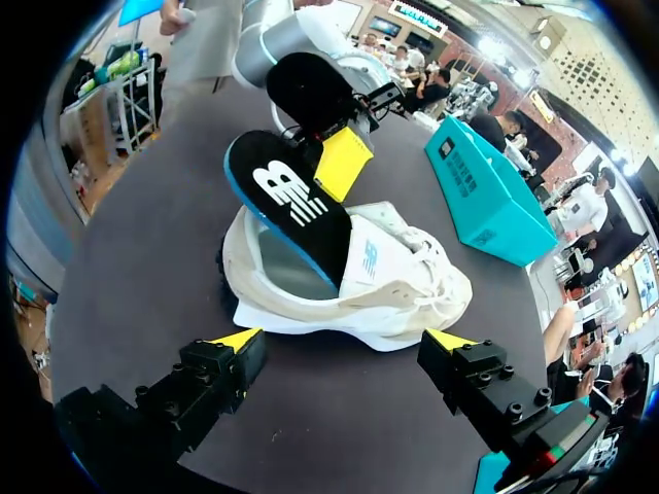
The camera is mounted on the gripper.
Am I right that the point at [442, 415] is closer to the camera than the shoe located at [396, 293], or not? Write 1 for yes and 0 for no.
0

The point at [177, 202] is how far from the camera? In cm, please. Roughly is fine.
It's about 22 centimetres away.

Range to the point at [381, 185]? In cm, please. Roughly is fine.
Close to 38 centimetres.

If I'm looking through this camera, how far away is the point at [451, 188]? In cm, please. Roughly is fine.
Close to 44 centimetres.

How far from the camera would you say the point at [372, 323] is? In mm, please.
About 169 millimetres.

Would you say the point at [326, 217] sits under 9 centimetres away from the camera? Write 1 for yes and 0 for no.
0

